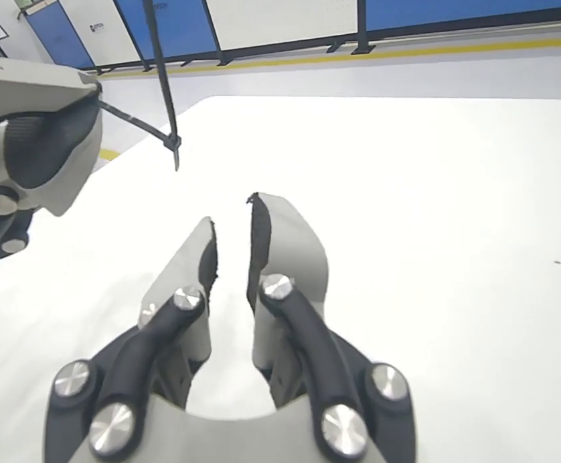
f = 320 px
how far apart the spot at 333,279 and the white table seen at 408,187 120 mm
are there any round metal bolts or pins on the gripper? yes, there are several shiny round ones on its joints.
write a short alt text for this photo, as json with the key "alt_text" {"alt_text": "a robot gripper pointing over a bare white surface, with part of another robot device at the left and panels in the background"}
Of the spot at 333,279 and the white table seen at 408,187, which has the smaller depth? The spot at 333,279
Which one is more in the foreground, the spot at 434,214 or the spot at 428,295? The spot at 428,295
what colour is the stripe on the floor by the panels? yellow
